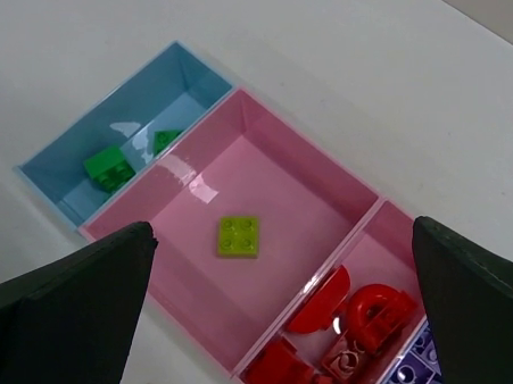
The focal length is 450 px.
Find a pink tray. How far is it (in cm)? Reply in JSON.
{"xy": [241, 163], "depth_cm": 41.8}
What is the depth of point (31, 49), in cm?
46.7
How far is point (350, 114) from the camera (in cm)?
44.8
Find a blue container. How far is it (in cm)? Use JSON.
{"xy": [175, 89], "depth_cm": 43.0}
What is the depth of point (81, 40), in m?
0.47
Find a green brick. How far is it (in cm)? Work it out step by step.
Position in the image: (239, 231)
Endpoints: (218, 236), (258, 236)
Apparent span = 258 - 218 = 40 px
Real span ≈ 3.3 cm
Distance from the camera = focal length × real span / apparent span = 450 × 3.3 / 40 = 37.1 cm
